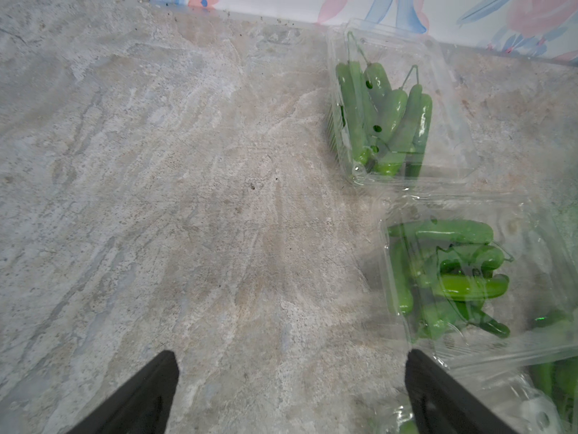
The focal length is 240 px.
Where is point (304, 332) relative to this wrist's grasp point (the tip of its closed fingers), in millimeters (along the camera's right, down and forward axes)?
(12, 39, 109)

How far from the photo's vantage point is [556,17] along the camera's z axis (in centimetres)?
41.8

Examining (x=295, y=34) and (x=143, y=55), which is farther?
(x=295, y=34)

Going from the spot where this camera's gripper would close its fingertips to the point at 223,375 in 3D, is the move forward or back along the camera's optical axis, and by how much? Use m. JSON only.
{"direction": "forward", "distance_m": 0.088}

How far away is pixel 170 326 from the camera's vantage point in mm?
187

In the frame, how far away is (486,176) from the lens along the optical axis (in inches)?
12.14

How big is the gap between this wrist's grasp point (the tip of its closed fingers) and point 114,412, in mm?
57

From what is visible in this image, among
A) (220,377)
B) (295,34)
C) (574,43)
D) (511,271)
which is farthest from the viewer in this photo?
(574,43)

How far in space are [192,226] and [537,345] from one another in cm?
35.6

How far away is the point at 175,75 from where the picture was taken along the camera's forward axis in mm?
267

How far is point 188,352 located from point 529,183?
1.462ft

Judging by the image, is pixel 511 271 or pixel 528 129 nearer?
pixel 511 271

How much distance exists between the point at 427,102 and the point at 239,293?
0.256 meters

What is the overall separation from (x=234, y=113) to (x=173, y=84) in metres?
0.069

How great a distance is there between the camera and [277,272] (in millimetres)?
217

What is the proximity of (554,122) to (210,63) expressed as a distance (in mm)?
527

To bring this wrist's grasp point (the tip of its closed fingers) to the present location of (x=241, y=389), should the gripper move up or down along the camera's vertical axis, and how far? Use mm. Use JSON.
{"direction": "down", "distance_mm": 70}

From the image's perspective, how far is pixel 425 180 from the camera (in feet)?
0.910

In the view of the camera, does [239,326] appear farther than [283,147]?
No

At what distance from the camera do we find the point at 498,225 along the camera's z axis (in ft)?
0.910

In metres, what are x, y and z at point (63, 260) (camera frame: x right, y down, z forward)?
(-0.173, 0.032, 0.188)

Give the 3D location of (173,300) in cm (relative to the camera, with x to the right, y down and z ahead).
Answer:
(-9.2, 6.2, 19.3)

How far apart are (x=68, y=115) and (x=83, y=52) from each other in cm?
7.5

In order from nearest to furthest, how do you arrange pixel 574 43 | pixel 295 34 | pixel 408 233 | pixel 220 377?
pixel 220 377 → pixel 408 233 → pixel 295 34 → pixel 574 43

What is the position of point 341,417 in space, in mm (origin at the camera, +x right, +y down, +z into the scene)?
(41, 147, 187)

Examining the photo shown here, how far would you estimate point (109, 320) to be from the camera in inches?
7.10

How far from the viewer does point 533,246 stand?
279 mm
